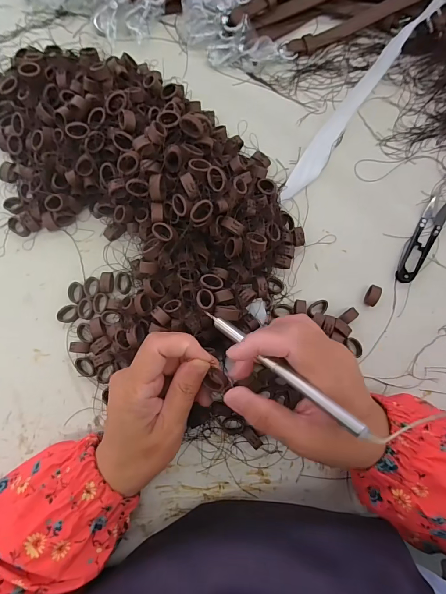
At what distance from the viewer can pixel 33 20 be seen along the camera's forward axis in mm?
383

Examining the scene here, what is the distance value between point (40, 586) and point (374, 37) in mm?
590

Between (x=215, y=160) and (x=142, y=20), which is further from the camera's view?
(x=142, y=20)

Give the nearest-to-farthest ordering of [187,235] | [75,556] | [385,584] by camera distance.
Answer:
[385,584], [75,556], [187,235]

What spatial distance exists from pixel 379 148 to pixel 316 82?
0.10 metres

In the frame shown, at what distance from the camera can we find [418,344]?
318 millimetres

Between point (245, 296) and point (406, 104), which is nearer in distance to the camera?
point (245, 296)

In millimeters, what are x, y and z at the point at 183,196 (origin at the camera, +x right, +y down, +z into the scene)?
(-33, -83, 279)

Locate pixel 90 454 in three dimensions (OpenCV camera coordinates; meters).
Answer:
(-0.099, 0.118, 0.233)

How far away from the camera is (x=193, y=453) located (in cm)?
29.5

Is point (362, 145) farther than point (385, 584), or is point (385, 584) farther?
point (362, 145)

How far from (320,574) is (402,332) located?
0.732ft

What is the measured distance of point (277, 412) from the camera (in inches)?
8.26

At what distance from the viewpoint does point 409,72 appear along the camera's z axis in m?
0.37

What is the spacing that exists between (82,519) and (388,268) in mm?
346

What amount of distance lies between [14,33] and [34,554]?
49.8 centimetres

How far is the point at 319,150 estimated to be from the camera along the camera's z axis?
0.35 meters

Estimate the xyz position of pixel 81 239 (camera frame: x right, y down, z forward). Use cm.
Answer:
(-14.6, -5.7, 34.0)

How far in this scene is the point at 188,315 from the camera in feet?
0.93

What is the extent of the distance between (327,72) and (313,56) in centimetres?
2.5

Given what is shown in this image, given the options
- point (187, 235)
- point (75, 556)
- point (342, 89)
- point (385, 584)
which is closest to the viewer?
point (385, 584)

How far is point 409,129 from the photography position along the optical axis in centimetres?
35.6

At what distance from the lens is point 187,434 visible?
299 mm
